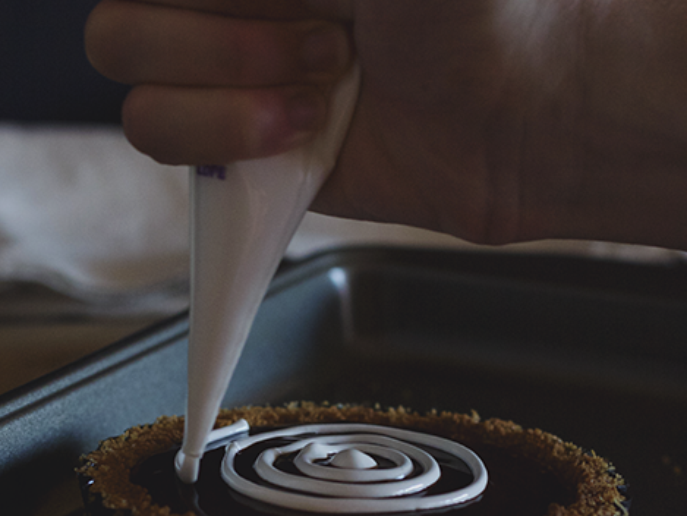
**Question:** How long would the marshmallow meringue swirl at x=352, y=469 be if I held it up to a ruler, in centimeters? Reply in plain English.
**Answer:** About 6.0 centimetres.

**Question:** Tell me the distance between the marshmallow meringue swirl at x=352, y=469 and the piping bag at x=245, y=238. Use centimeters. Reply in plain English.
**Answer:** It's about 6.0 centimetres.

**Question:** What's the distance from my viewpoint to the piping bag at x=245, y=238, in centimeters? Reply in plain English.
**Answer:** Roughly 42.9 centimetres.

